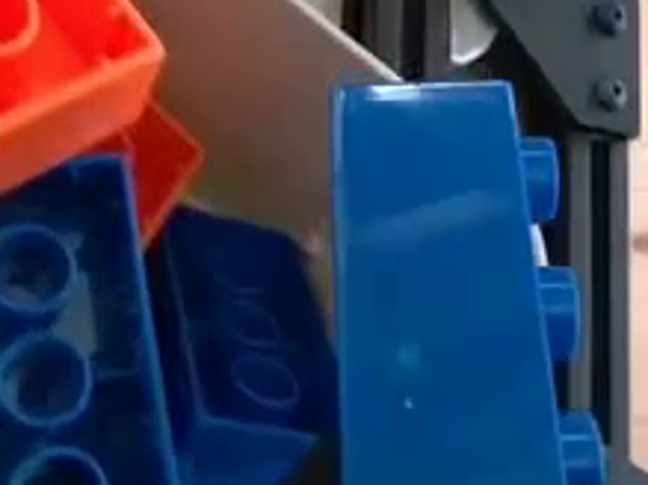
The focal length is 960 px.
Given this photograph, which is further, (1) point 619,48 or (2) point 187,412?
(1) point 619,48

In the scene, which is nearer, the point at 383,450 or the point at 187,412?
the point at 383,450

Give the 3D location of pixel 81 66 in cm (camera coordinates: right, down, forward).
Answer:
(-3.1, -2.3, 12.9)

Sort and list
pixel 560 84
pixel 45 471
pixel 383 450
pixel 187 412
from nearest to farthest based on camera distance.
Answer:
pixel 383 450 → pixel 45 471 → pixel 187 412 → pixel 560 84

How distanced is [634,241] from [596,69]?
51mm

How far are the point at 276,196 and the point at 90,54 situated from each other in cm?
5.4

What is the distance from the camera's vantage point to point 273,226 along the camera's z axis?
176mm

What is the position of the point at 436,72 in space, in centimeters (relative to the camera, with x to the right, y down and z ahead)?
(2.7, -4.0, 23.4)

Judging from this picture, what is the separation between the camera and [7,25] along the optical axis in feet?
0.41

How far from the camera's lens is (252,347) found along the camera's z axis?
0.536 ft

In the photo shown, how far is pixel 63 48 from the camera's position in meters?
0.13

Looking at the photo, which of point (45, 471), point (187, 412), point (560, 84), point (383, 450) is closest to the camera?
point (383, 450)

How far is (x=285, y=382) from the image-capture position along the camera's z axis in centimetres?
16.3

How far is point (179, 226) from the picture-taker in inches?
6.58

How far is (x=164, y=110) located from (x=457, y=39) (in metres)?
0.10

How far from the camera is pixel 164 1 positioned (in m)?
0.16

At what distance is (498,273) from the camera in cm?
9.0

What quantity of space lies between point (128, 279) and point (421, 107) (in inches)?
2.46

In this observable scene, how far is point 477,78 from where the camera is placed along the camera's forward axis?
0.24 m

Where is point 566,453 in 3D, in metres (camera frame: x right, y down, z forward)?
(0.022, 0.019, 0.085)

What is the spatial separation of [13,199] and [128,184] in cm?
1.7

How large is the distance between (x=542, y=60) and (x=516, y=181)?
157 mm

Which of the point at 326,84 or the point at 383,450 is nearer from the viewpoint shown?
the point at 383,450
